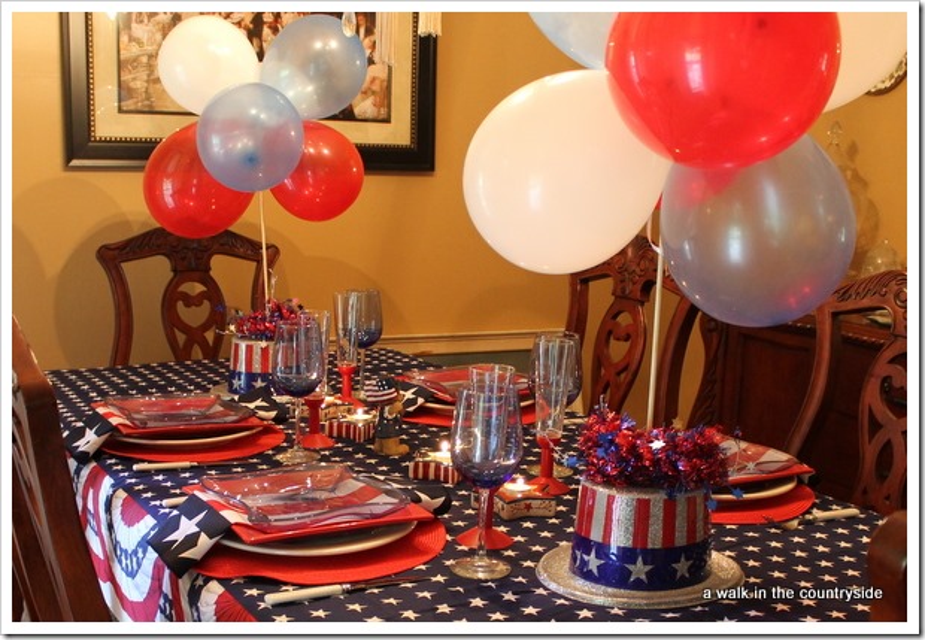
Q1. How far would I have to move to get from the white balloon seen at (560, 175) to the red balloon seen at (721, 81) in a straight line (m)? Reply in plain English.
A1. As the crow flies, the white balloon seen at (560, 175) to the red balloon seen at (721, 81) is 0.304 meters.

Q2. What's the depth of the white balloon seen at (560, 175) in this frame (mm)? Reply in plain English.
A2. The distance from the camera to the white balloon seen at (560, 175) is 2176 millimeters.

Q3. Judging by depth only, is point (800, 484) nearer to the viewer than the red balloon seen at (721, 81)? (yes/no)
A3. no

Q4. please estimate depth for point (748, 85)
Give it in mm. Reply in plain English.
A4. Along the camera's viewing axis, point (748, 85) is 1934 millimeters out.

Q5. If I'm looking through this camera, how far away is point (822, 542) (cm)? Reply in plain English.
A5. Seen from the camera, point (822, 542) lies at a depth of 216.9 centimeters.

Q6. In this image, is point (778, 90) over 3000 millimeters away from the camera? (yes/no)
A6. no

